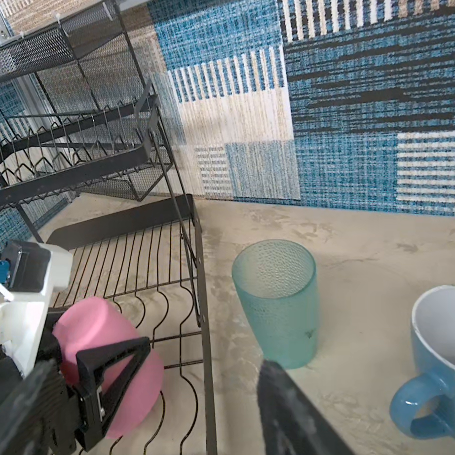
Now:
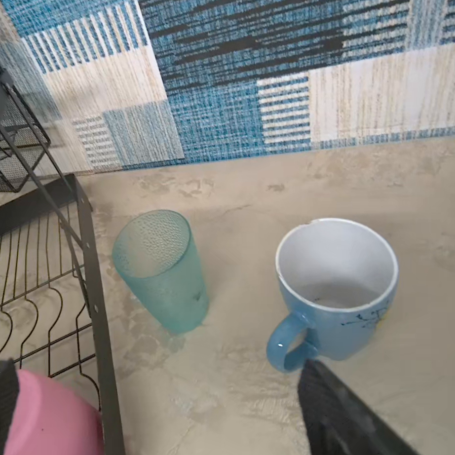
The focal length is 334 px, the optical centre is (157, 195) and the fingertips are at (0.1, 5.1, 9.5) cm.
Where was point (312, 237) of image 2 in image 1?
out of view
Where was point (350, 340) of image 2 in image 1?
out of view
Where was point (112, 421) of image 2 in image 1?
[210, 432]
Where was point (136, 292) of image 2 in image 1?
[248, 312]
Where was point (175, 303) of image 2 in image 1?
[287, 333]
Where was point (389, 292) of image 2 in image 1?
out of view
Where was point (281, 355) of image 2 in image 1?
[407, 417]
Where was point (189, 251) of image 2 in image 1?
[310, 286]
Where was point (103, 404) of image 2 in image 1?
[203, 412]
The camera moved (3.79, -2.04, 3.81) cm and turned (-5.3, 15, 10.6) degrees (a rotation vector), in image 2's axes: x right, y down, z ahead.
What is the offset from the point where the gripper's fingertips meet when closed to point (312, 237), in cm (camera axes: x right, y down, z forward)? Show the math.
In image 1: out of view, so can't triangulate
Estimated depth ≈ 29.4 cm
Right of the camera ≈ 13.6 cm
Down from the camera ≈ 3.5 cm
From the fingertips = (right, down, depth) − fingertips = (13.6, 3.5, 29.4) − (0.1, 5.1, 9.5) = (13.5, -1.6, 19.9) cm
Between the fingers? no
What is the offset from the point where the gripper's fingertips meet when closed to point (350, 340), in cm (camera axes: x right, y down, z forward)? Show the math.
In image 1: out of view, so can't triangulate
Estimated depth ≈ 25.7 cm
Right of the camera ≈ 14.9 cm
Down from the camera ≈ 10.5 cm
From the fingertips = (right, down, depth) − fingertips = (14.9, 10.5, 25.7) − (0.1, 5.1, 9.5) = (14.8, 5.4, 16.2) cm
Between the fingers? no
